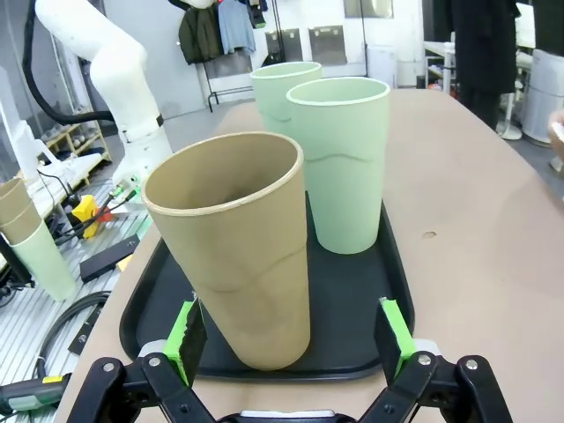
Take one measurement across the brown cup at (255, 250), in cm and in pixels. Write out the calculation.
Real size ≈ 7.1 cm
Edges: (173, 254), (305, 249)
Apparent size = √((305 - 173)² + (254 - 249)²) = 132 px
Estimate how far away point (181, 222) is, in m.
0.130
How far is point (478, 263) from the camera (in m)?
0.279
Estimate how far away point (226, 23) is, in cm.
313.5
